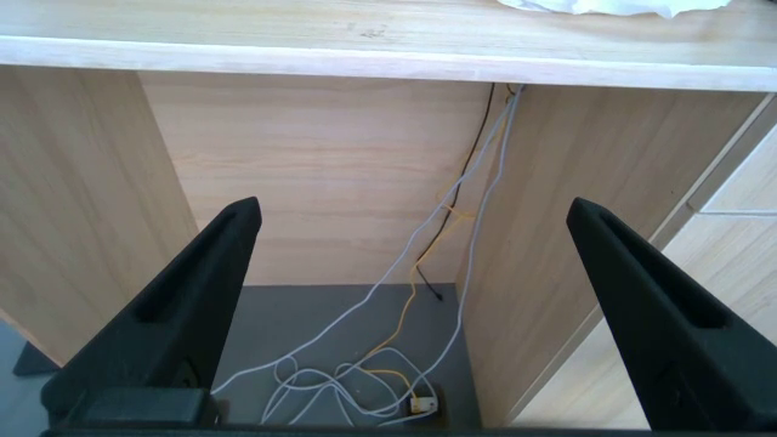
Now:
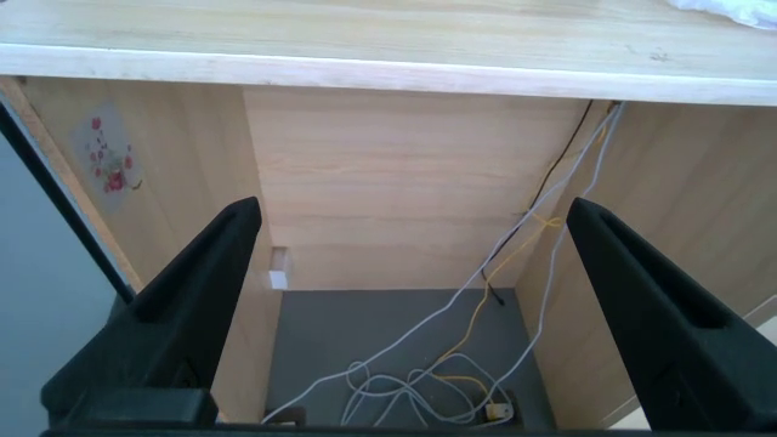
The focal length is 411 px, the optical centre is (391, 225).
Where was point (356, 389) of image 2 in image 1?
[282, 382]
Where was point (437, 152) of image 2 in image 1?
[346, 145]
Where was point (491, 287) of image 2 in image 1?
[427, 282]
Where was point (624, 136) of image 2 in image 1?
[520, 127]
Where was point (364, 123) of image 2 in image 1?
[267, 116]
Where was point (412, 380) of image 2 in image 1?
[339, 374]
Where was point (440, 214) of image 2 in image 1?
[362, 208]
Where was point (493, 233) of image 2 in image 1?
[421, 228]
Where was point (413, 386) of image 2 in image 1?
[339, 380]
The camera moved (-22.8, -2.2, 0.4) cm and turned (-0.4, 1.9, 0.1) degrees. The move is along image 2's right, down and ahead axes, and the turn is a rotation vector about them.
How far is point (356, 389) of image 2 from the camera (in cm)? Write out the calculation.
In image 1: (282, 382)
Lens distortion: small
Corrected for the turn = (282, 382) rotated by (0.4, -1.9, -0.1) degrees = (268, 380)
Disparity in x = 268 - 356 = -88 px
Pixels from centre = 268 - 391 = -123 px
Depth = (focal length · move right - pixels from centre · move ahead) / disparity = (411 · (-22.8) - (-123) · 0.4) / (-88) = (-9370.8 - (-49.2)) / (-88) = -9321.6 / (-88) = 105.9 cm
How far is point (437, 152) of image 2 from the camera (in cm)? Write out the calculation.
In image 1: (346, 145)
Lens distortion: small
Corrected for the turn = (346, 145) rotated by (0.4, -1.9, -0.1) degrees = (332, 142)
Disparity in x = 332 - 437 = -105 px
Pixels from centre = 332 - 391 = -59 px
Depth = (focal length · move right - pixels from centre · move ahead) / disparity = (411 · (-22.8) - (-59) · 0.4) / (-105) = (-9370.8 - (-23.6)) / (-105) = -9347.2 / (-105) = 89.0 cm
